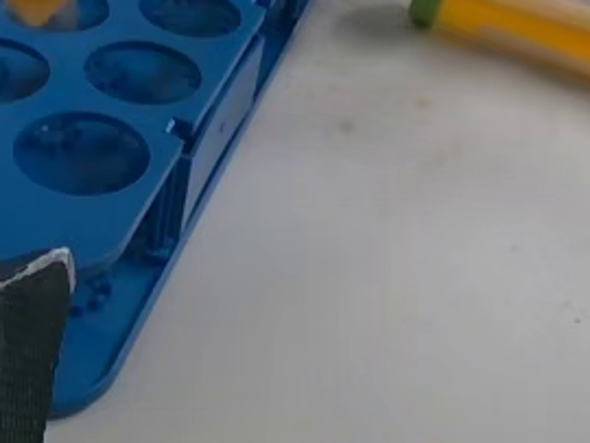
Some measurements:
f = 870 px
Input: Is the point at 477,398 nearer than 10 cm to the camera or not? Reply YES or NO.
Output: NO
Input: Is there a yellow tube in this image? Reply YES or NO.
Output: YES
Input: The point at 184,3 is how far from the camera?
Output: 24.4 cm
